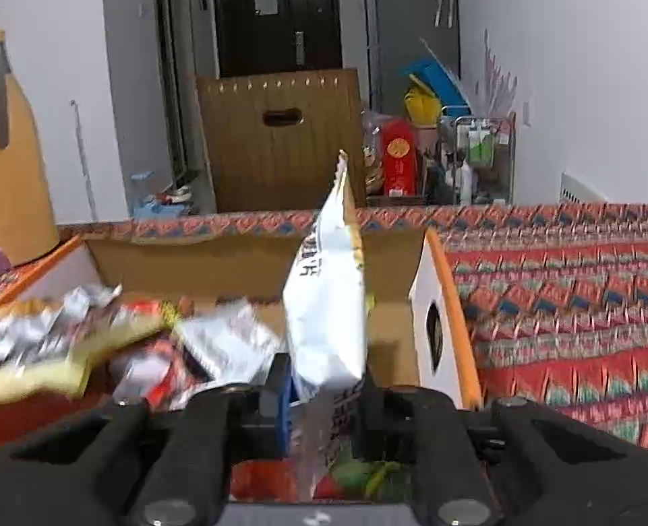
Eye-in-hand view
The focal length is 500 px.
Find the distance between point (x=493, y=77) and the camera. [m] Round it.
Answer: 2.11 metres
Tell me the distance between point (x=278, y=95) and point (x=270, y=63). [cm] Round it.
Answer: 369 centimetres
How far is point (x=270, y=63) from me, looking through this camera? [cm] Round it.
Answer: 450 centimetres
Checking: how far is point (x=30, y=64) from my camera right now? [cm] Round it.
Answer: 241 centimetres
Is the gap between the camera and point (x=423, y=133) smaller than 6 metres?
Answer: Yes
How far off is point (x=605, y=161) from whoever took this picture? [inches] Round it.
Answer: 46 inches
